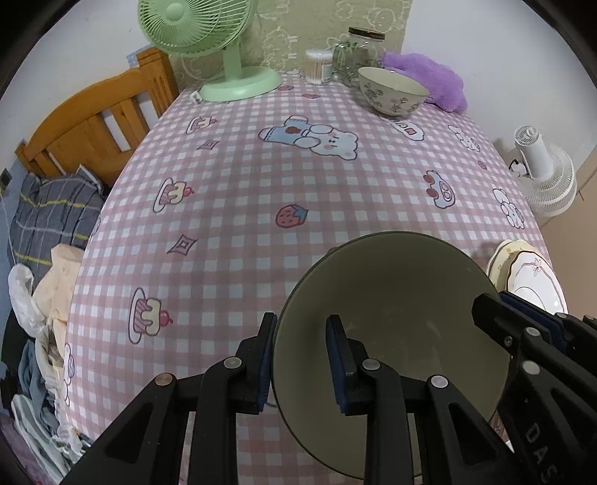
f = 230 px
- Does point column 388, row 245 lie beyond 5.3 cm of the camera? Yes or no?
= yes
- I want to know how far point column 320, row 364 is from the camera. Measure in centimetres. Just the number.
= 11.6
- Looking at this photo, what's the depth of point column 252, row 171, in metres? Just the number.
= 0.247
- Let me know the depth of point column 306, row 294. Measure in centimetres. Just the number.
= 11.0
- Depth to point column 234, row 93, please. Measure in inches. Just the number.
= 12.8
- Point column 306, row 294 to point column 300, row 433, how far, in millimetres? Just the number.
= 67
